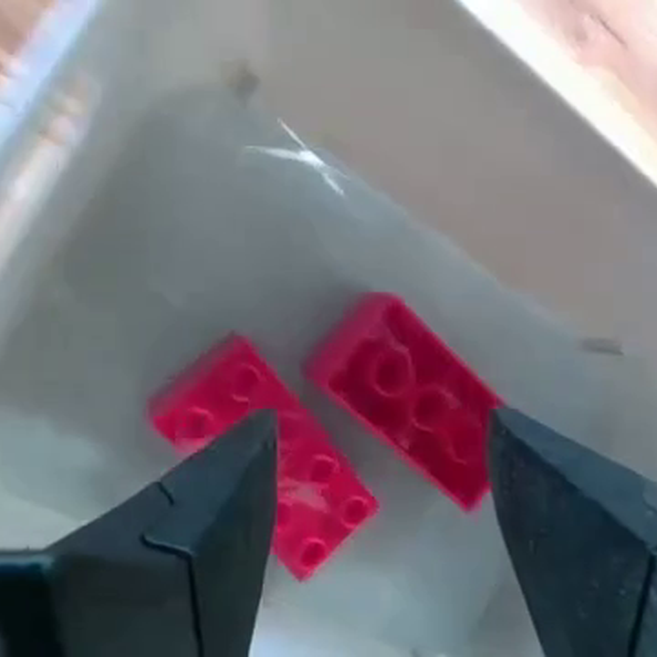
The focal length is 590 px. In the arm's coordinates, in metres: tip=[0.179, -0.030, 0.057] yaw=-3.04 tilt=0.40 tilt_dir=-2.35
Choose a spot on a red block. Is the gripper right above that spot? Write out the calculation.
Red block: pixel (384, 364)
Where the gripper would land: (296, 368)
Error right in the picture ≈ 0.021 m
Error up in the picture ≈ 0.003 m
Picture right, in the arm's axes = (cos(yaw), sin(yaw)) = (cos(-3.04), sin(-3.04)) = (-0.995, -0.101)
Picture up, in the arm's axes = (-sin(yaw), cos(yaw)) = (0.101, -0.995)
Move = error right · picture right + error up · picture up = 0.021 · (-0.995, -0.101) + 0.003 · (0.101, -0.995) = (-0.021, -0.005) m
New position = tip + move = (0.179, -0.030) + (-0.021, -0.005) = (0.158, -0.035) m
Distance to move = √((-0.021)² + (-0.005)²) = 0.022 m
Lined up (within 0.02 m)? 0.022 ≥ 0.02, so no
